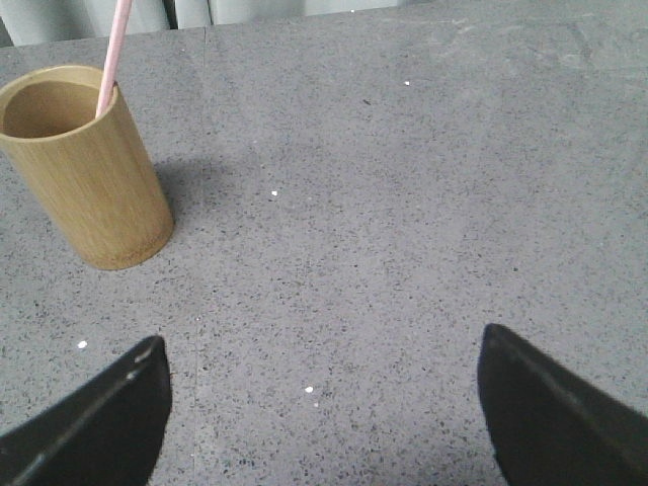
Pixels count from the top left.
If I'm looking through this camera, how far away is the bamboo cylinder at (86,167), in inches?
12 in

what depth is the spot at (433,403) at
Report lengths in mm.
311 mm

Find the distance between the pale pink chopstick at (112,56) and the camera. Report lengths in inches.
12 in

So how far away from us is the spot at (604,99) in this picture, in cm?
50 cm

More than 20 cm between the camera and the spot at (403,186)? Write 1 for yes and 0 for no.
1

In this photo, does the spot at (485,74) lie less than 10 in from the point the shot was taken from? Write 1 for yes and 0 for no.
0

